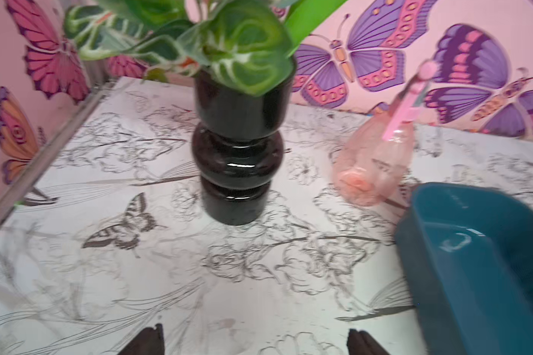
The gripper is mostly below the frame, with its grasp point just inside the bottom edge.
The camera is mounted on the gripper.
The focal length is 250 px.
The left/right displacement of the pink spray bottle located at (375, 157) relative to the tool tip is 15 centimetres right.
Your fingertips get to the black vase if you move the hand 2 centimetres left, 3 centimetres up and 17 centimetres forward.
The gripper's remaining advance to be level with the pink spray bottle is 24 centimetres.
